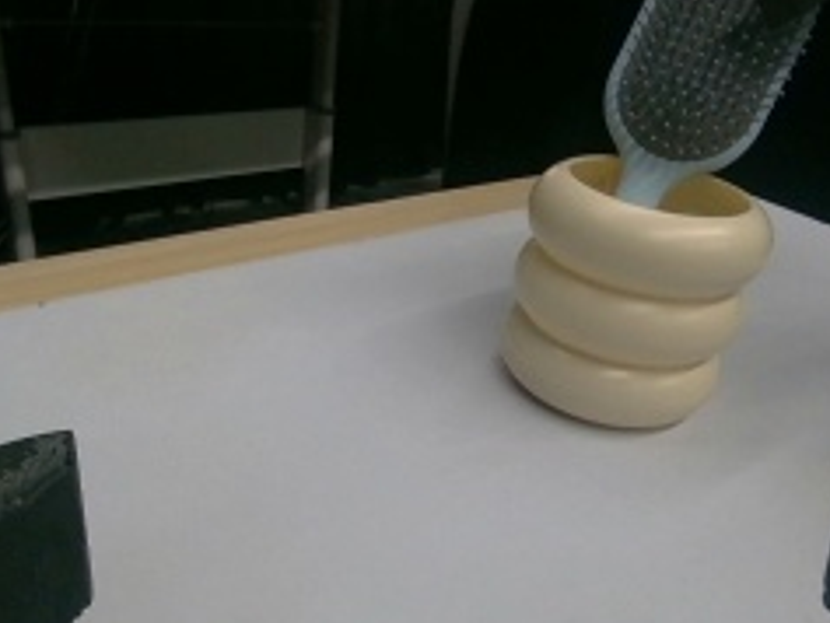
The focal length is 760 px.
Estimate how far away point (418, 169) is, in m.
2.41
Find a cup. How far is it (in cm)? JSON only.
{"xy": [635, 306], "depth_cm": 30.8}
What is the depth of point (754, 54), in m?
0.31
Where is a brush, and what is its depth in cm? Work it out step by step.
Pixel: (702, 75)
Edges: (627, 38), (765, 114)
Size in the image = √((765 − 627)² + (114 − 38)²) = 158 px
Actual size ≈ 6.7 cm
Distance = focal length × actual size ÷ size in the image = 760 × 6.7 ÷ 158 = 32.2 cm
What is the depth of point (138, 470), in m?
0.29
